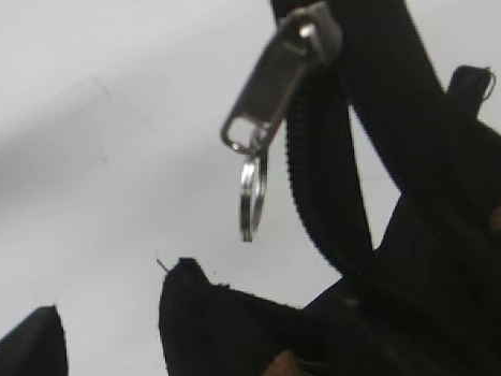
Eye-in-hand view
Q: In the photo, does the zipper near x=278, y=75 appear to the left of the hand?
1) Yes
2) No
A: 2
